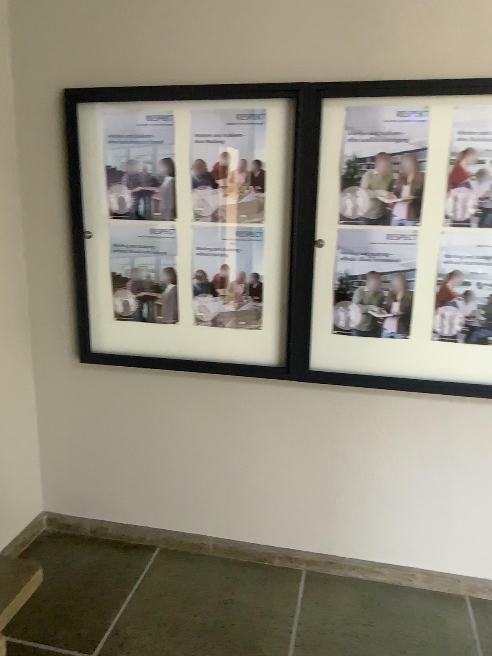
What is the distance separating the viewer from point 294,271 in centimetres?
211

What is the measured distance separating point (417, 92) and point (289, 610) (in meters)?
2.00

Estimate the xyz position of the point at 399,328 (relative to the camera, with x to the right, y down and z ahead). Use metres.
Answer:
(0.60, 0.03, 2.12)

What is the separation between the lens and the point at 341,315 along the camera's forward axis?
85.0 inches

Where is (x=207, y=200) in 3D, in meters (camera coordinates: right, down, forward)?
(-0.15, -0.48, 2.17)

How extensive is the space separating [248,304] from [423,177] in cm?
82

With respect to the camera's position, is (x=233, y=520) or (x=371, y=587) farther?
(x=233, y=520)

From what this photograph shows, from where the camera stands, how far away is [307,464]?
2336 mm

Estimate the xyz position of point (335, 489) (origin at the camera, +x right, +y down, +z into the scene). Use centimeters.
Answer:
(39, 72, 233)

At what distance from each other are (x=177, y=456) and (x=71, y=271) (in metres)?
0.94

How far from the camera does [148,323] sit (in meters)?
2.35

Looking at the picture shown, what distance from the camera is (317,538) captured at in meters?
2.40

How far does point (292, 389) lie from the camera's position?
2275 mm

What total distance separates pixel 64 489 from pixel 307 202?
178 centimetres

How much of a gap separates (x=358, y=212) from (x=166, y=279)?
826mm

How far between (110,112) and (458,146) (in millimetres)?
1336

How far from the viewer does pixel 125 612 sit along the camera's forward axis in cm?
211

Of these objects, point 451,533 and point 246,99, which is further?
point 451,533

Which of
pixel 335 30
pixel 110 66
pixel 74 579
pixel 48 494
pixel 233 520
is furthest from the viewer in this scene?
pixel 48 494

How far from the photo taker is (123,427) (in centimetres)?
250

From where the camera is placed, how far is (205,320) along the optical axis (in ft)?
7.53

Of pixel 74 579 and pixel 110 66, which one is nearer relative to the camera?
pixel 110 66

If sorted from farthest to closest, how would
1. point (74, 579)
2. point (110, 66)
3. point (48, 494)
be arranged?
point (48, 494) > point (74, 579) > point (110, 66)
